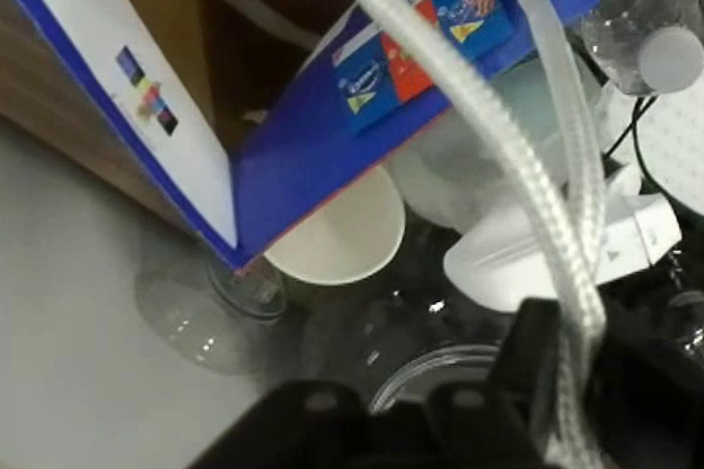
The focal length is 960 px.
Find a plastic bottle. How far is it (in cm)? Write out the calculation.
Location: (644, 34)
Opposite edges: (606, 72), (700, 1)
Span in pixels = sqrt((700 - 606)^2 + (72 - 1)^2) = 118 px
Actual span: about 5.2 cm
Depth = focal length * actual span / span in pixels = 960 * 5.2 / 118 = 42.3 cm
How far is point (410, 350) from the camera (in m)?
0.57
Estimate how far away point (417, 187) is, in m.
0.50
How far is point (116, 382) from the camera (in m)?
0.56
